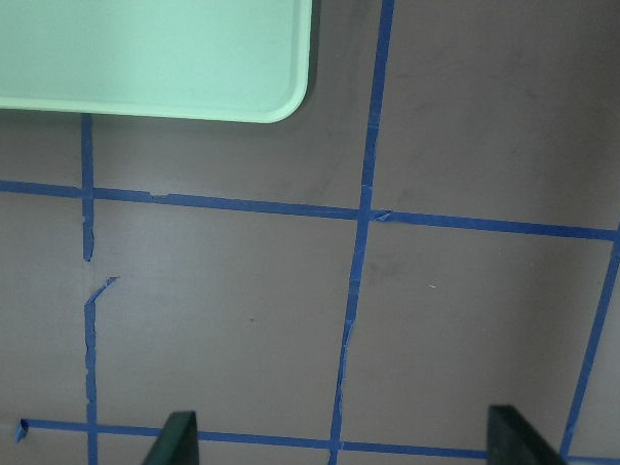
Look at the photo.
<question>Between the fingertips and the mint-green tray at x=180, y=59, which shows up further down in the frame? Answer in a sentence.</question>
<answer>In the frame, the fingertips appear further down.</answer>
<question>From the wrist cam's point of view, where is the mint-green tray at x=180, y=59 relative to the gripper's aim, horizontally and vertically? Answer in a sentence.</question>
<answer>The offset is 115 millimetres left and 187 millimetres up.</answer>
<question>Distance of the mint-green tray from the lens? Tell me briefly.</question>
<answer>Estimated at 388 millimetres.</answer>
